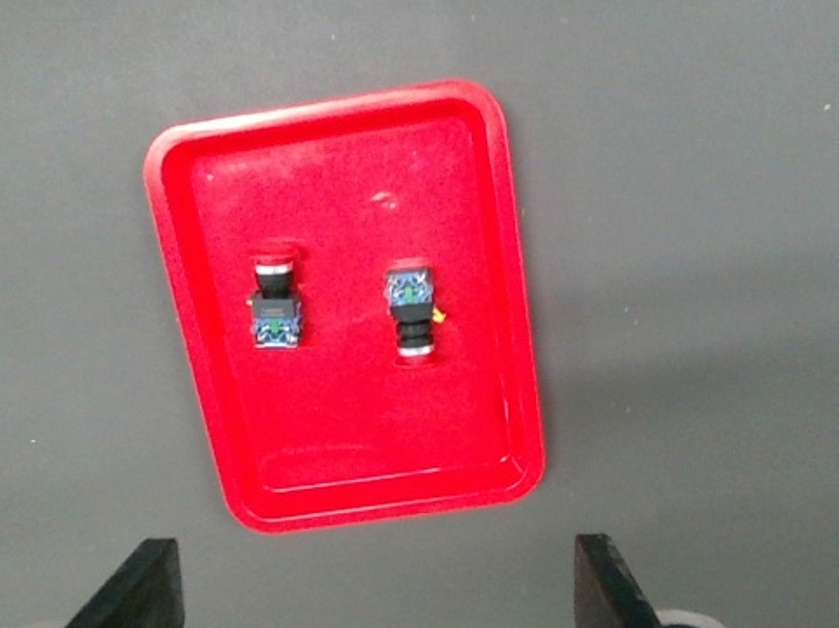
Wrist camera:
Find the red tray. Give the pixel, then the depth in mm.
Answer: (340, 303), 542 mm
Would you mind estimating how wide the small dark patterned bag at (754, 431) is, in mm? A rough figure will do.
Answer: small dark patterned bag not found
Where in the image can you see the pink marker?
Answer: not in view
